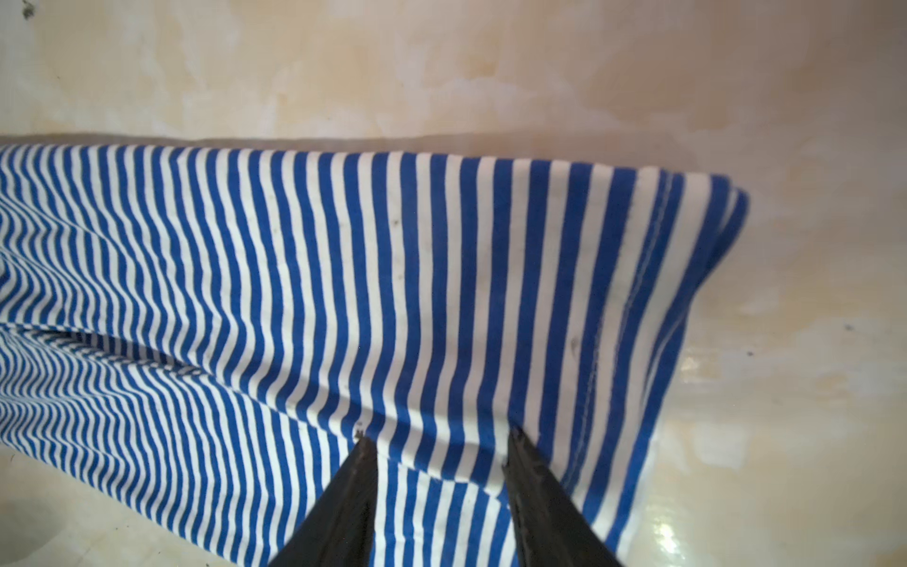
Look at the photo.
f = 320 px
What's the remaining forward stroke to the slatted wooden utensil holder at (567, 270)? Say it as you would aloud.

no slatted wooden utensil holder in view

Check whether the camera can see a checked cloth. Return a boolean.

false

